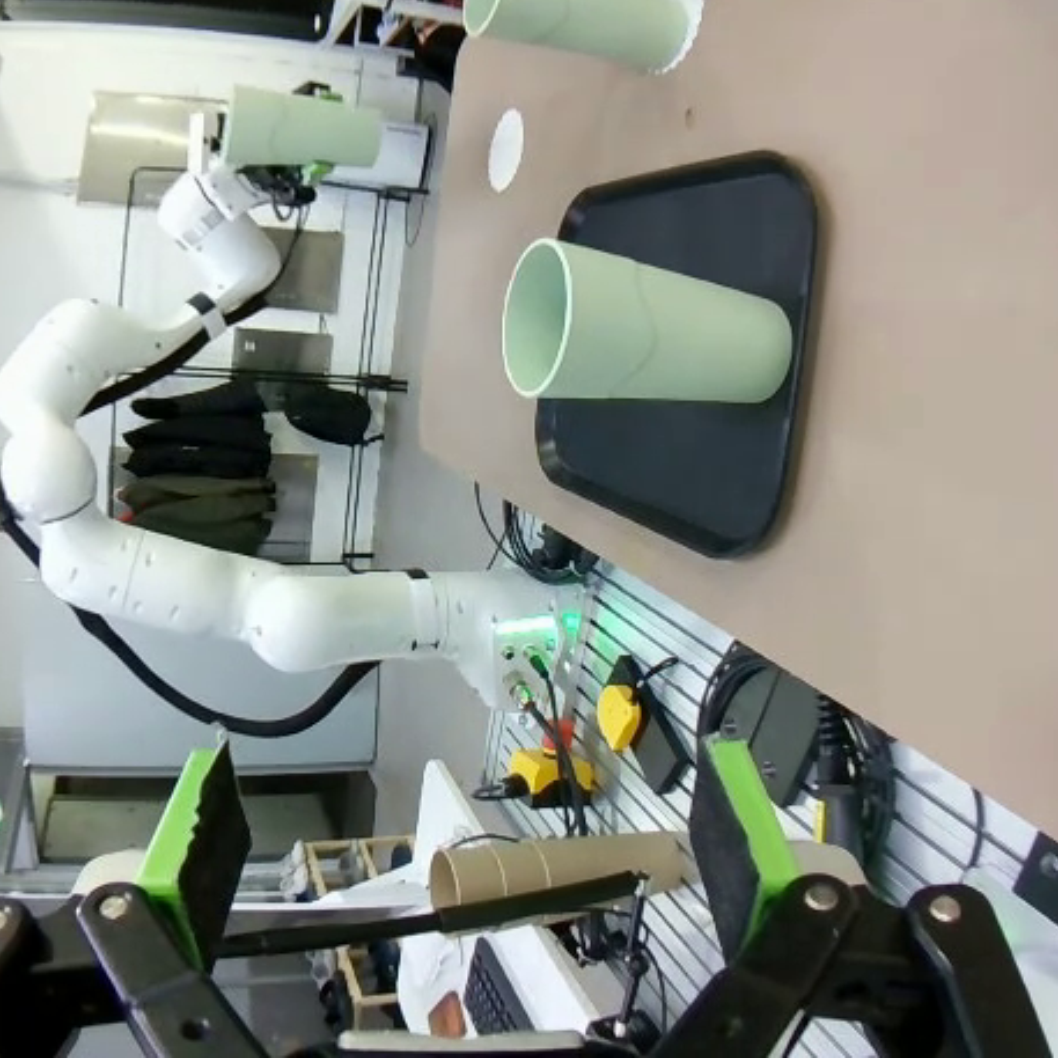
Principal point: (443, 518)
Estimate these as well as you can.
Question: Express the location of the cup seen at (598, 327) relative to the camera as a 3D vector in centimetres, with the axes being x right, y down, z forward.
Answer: (7.8, -10.3, 41.5)

